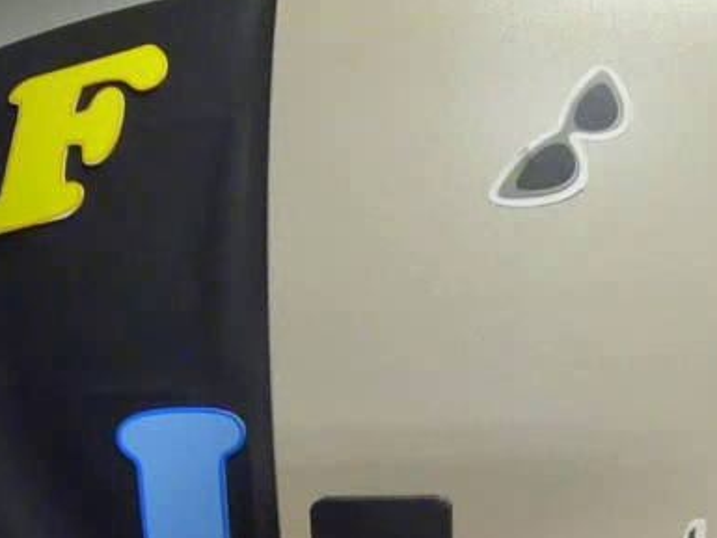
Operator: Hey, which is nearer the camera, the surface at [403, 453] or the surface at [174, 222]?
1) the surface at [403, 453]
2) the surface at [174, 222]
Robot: 1)
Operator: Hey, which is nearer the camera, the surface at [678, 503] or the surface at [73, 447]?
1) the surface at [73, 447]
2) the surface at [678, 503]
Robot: 2)
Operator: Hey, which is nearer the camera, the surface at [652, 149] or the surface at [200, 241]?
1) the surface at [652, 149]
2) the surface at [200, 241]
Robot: 1)
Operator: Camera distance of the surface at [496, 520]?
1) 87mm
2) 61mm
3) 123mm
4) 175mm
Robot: 3)
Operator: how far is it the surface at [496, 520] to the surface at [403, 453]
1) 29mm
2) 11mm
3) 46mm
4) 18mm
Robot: 1)
